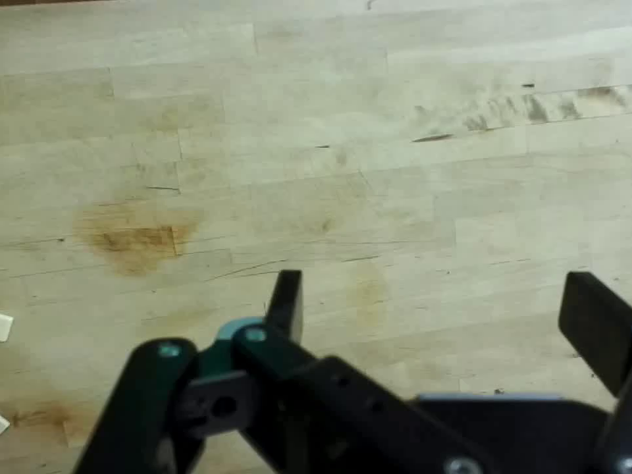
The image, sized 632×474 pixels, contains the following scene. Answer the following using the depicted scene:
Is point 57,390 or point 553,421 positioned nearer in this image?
point 553,421

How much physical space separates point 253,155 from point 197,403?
0.902 feet

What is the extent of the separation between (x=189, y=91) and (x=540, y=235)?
11.90 inches

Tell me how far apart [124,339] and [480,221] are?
0.975 feet

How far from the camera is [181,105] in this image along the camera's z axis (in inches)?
13.97

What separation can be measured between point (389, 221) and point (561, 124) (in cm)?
16.3

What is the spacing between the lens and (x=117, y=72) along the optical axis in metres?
0.347

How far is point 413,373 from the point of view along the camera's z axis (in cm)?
40.7

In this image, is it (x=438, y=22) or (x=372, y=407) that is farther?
(x=438, y=22)

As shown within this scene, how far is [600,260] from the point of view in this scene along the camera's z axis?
1.341ft

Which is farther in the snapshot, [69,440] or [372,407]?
[69,440]

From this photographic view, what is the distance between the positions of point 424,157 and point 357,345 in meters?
0.163

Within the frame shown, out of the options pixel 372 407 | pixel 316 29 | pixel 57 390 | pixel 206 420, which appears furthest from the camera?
pixel 57 390

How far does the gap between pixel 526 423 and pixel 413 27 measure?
33.8 centimetres

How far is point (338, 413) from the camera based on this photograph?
3.25 inches

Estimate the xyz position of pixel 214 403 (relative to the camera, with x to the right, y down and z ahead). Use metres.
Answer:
(-0.023, 0.039, 0.114)

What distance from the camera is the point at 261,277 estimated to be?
38.1 cm

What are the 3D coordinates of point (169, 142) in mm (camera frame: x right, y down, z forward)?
(-106, -69, 358)

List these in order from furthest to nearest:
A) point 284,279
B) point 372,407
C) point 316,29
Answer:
point 316,29, point 284,279, point 372,407

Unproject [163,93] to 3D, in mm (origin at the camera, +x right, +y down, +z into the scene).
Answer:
(-109, -103, 352)

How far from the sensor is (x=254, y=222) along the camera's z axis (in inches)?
14.70

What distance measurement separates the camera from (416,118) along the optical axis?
1.224 ft

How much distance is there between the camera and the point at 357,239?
1.259 ft
